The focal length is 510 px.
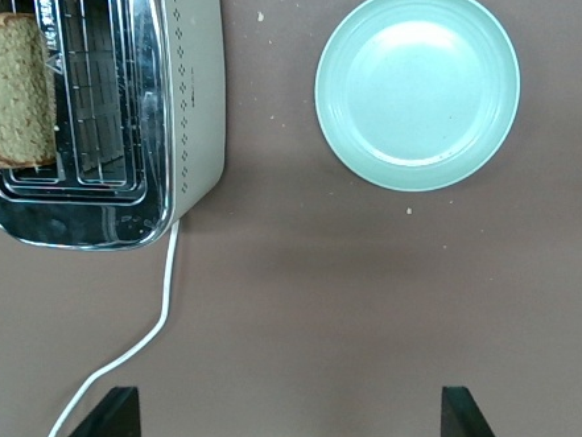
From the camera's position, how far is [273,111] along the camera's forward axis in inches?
21.00

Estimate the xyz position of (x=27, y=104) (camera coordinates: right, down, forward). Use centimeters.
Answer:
(-18.8, -8.1, 37.5)

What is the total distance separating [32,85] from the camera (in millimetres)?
377

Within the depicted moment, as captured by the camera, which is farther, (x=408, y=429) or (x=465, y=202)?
(x=408, y=429)

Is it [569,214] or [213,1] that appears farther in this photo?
[569,214]

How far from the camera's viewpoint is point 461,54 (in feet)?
1.589

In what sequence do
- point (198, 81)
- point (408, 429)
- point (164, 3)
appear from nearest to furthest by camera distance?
point (164, 3) → point (198, 81) → point (408, 429)

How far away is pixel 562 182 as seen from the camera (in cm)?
51.9

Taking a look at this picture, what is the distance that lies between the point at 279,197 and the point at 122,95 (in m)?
0.235

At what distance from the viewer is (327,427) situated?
0.649 metres

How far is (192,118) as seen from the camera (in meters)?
0.420

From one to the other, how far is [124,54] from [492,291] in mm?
447

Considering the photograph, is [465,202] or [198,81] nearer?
[198,81]

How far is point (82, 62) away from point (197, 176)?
0.413 feet

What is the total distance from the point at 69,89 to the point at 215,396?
1.410 feet

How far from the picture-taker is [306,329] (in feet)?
1.996

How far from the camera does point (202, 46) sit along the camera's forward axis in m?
0.436

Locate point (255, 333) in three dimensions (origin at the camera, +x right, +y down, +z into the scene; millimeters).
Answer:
(-42, 137, 619)

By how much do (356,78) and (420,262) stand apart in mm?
213

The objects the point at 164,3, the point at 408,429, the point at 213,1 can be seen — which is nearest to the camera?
the point at 164,3

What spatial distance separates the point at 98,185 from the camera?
387 millimetres

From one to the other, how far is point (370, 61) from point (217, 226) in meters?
0.244

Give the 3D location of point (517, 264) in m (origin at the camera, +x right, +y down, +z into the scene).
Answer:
(0.252, 0.051, 0.552)
